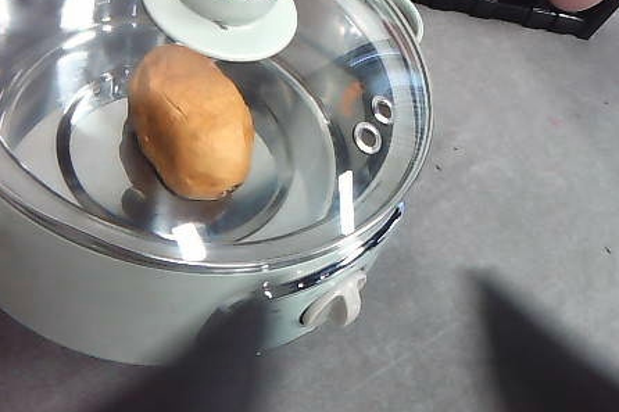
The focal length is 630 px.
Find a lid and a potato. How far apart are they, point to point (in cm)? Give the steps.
Lid: pixel (38, 32), depth ≈ 33.9 cm
Potato: pixel (189, 111), depth ≈ 33.2 cm
Offset across the image ≈ 9.3 cm
Depth offset = 33.9 - 33.2 = 0.7 cm
Total distance = √(offset across the image² + depth offset²) = √(9.3² + 0.7²) = 9.3 cm
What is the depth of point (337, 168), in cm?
40.6
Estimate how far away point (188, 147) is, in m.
0.33
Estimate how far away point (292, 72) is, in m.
0.44
